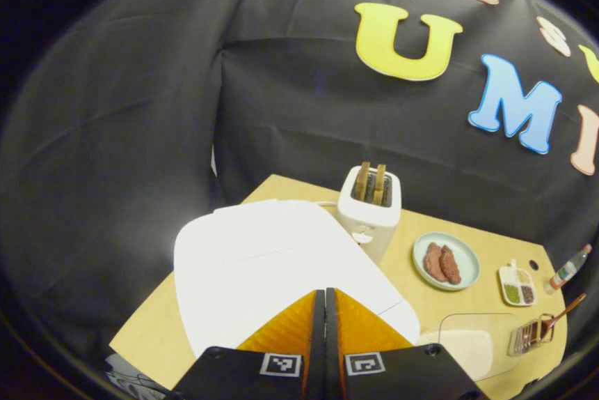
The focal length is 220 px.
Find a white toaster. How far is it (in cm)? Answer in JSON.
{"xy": [368, 221], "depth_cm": 43.4}
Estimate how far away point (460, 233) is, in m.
0.673
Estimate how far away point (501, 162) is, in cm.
58.7
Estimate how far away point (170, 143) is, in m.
0.649
